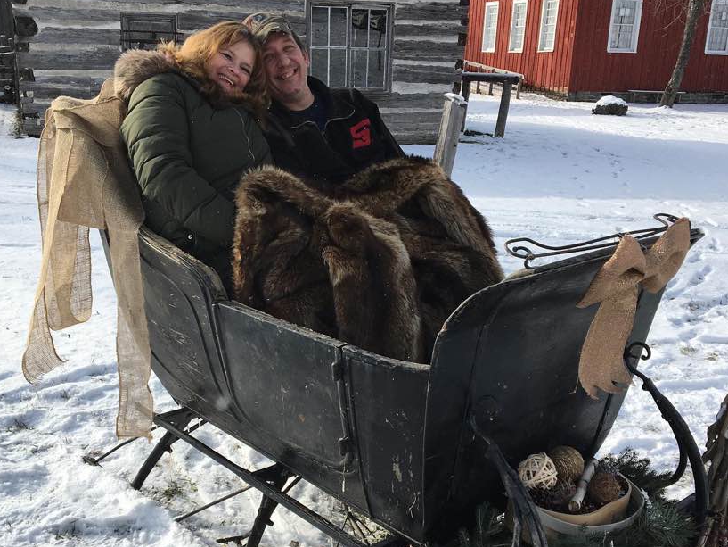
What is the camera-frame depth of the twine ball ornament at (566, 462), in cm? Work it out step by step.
Opposite edges: (552, 462), (585, 462)
Physical size parallel to the image plane ≈ 8.8 cm
Size in pixels = 585 - 552 = 33 px
Focal length ≈ 750 px
Depth = focal length × physical size / size in pixels = 750 × 8.8 / 33 = 200.0 cm
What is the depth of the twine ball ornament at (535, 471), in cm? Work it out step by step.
Opposite edges: (517, 471), (557, 471)
Physical size parallel to the image plane ≈ 10.3 cm
Size in pixels = 557 - 517 = 40 px
Depth = focal length × physical size / size in pixels = 750 × 10.3 / 40 = 193.1 cm
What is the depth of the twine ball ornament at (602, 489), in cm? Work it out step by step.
Opposite edges: (599, 470), (599, 507)
Physical size parallel to the image plane ≈ 9.8 cm
Size in pixels = 507 - 470 = 37 px
Depth = focal length × physical size / size in pixels = 750 × 9.8 / 37 = 198.6 cm
